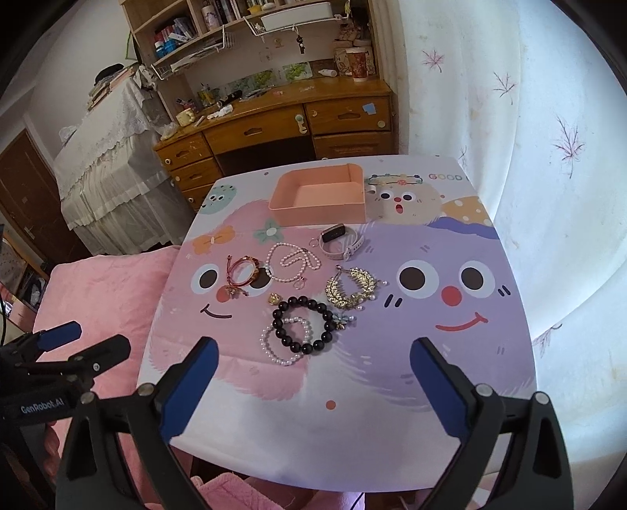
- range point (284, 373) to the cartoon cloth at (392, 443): 6.7 in
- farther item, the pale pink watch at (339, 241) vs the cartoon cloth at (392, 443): the pale pink watch
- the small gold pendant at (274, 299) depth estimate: 14.4 in
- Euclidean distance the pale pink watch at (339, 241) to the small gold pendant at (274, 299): 5.7 in
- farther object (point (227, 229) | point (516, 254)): point (227, 229)
